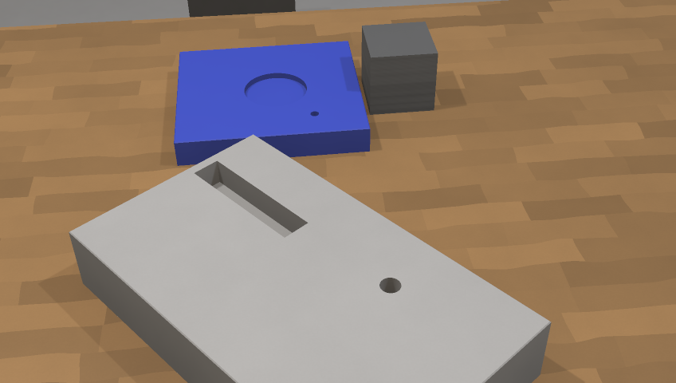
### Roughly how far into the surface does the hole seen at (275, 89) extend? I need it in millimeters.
4

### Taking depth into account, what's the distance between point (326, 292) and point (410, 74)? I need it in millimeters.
198

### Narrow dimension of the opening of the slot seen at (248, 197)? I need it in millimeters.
15

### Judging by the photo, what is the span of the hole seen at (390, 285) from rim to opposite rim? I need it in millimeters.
10

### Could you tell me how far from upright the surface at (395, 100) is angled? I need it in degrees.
0

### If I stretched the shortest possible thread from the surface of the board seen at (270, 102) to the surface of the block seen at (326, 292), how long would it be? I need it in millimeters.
23

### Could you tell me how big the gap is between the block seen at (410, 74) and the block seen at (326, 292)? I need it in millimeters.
95

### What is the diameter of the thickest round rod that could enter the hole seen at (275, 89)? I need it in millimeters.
39

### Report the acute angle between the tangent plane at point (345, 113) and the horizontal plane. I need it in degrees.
0

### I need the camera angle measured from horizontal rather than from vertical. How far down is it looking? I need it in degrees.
39

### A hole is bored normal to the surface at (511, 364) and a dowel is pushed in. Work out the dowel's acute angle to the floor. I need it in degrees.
1

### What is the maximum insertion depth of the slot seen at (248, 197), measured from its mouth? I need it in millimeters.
14

